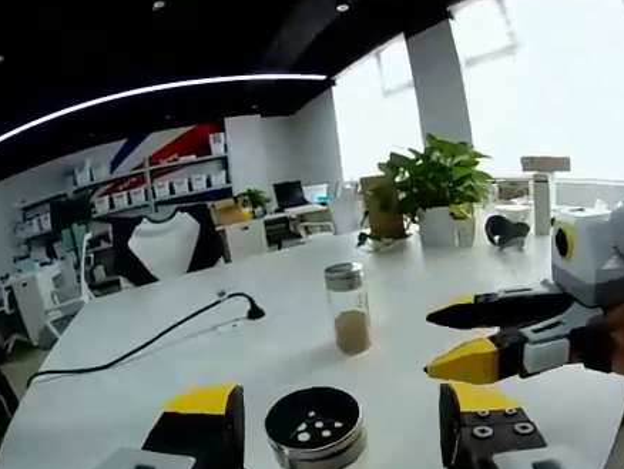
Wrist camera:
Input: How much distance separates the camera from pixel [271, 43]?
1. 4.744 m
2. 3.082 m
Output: 2
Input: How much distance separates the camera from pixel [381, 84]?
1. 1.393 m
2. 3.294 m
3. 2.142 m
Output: 2
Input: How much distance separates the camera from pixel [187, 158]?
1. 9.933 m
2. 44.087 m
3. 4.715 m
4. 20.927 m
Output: 3
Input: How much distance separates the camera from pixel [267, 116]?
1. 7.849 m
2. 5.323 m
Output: 2
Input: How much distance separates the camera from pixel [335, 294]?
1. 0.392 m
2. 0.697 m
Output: 1
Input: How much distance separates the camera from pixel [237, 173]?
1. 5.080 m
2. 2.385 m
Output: 1
